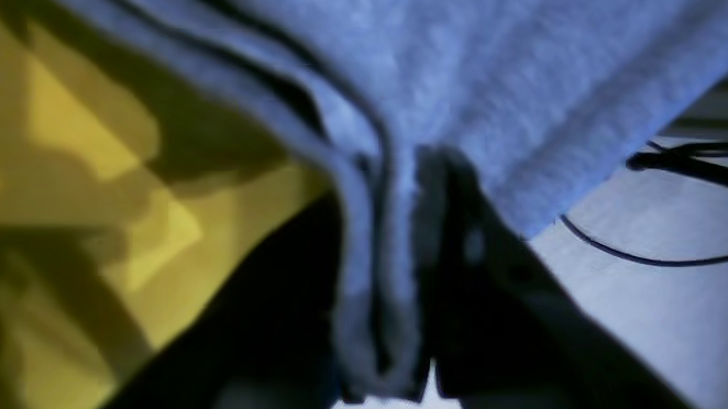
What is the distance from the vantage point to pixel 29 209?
0.463 feet

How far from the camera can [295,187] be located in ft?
0.532

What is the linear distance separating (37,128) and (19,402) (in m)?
0.067

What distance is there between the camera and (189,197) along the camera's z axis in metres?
0.152

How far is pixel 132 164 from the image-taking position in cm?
14.7

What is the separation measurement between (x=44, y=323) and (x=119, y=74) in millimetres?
63

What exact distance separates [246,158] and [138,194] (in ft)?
0.091

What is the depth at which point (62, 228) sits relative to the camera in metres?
0.144

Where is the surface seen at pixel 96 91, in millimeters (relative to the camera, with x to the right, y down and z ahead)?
(-61, -26, 141)

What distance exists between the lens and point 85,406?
0.502 ft

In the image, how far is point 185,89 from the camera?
14.8 centimetres

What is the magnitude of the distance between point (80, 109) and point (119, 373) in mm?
66

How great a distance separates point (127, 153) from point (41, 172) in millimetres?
19

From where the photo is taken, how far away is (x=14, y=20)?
131 millimetres

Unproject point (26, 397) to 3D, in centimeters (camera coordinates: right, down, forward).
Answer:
(-8.2, 4.7, 14.8)

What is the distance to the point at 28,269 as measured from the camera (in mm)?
143

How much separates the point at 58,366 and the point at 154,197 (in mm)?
48

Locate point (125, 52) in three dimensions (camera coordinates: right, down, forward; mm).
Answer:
(-53, -34, 138)
